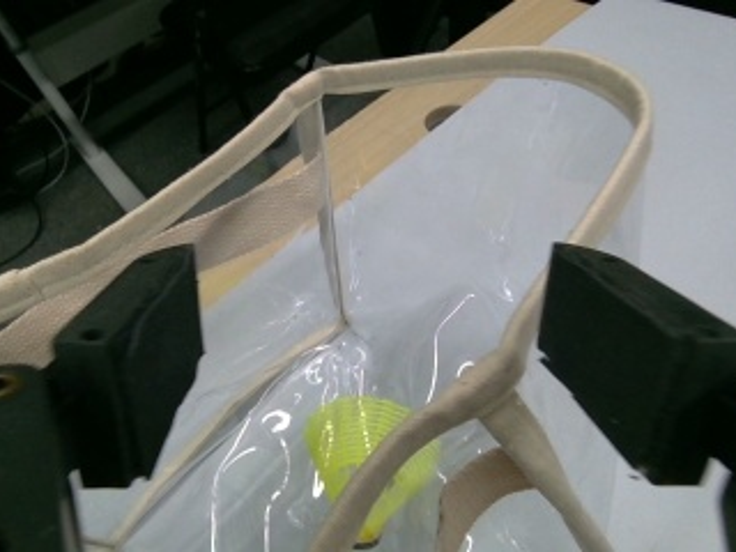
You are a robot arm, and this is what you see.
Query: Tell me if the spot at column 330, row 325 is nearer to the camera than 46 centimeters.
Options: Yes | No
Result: Yes
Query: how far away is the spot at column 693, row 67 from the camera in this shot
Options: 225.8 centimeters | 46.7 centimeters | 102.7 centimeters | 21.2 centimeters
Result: 46.7 centimeters
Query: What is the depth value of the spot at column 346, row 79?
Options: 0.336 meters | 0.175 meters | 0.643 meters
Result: 0.175 meters
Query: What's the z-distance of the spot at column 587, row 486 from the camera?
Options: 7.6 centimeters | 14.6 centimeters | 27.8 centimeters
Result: 27.8 centimeters
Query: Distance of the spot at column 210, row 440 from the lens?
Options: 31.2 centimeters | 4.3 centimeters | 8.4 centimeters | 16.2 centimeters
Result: 31.2 centimeters
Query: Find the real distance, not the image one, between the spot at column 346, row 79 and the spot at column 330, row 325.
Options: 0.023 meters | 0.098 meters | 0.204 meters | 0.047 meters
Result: 0.204 meters
